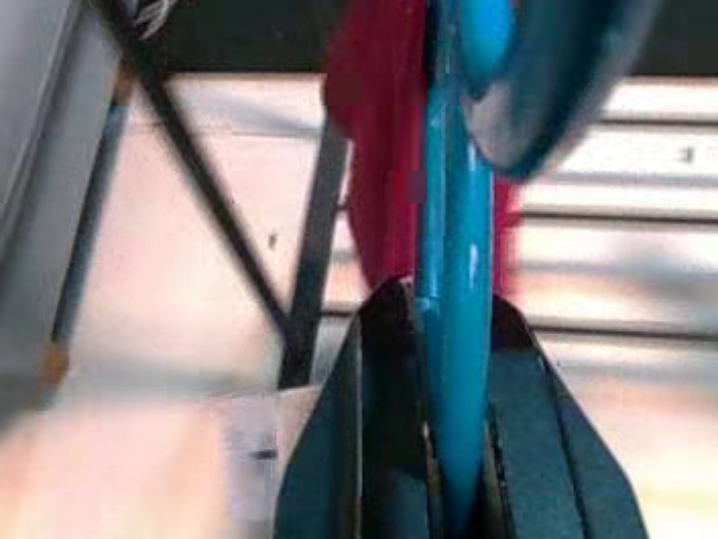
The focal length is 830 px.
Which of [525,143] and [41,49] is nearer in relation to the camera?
[525,143]

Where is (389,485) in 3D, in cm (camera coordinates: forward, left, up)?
(7.0, -0.2, -1.8)

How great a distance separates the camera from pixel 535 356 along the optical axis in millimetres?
85

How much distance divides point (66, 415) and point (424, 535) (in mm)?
869

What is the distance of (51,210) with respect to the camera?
2.345 ft

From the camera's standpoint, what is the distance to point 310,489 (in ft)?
0.242

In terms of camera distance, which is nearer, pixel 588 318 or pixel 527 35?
pixel 527 35

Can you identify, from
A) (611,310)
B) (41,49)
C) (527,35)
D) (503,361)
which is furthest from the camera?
(611,310)

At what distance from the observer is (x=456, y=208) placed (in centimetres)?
7.2

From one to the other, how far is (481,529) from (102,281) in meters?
0.887

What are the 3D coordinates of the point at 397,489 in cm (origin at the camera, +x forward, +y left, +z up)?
(7.0, -0.3, -1.8)

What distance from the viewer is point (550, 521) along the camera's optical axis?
7.0cm

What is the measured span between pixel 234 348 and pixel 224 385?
0.038m

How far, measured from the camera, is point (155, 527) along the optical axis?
81.0 cm

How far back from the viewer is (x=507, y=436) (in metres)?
0.076

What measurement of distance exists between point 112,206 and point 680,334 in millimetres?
626

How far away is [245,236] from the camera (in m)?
0.508

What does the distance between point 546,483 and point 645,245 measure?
0.841 m

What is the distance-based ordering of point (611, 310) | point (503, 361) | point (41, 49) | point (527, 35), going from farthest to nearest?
point (611, 310) → point (41, 49) → point (503, 361) → point (527, 35)

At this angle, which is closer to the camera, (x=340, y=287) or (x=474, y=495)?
(x=474, y=495)

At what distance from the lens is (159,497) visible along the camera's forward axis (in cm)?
82.0

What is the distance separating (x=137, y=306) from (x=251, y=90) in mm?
296

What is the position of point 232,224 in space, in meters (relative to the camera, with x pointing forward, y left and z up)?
(0.484, 0.074, 0.027)
